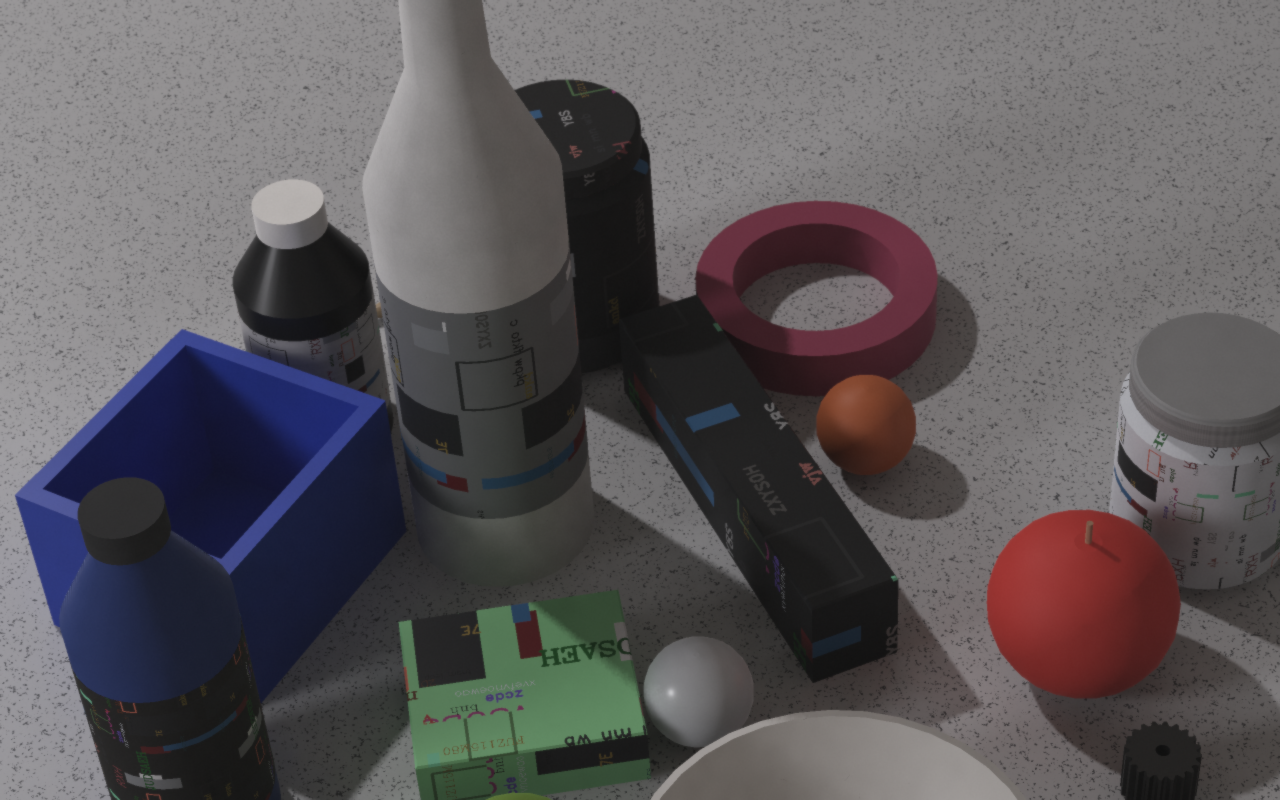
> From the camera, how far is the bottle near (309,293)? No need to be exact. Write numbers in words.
one hundred nine centimetres
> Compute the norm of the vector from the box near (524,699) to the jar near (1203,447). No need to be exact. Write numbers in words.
twenty-eight centimetres
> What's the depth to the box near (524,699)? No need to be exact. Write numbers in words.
one hundred one centimetres
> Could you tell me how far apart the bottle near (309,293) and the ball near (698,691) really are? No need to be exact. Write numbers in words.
twenty-four centimetres
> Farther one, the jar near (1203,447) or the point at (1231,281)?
the point at (1231,281)
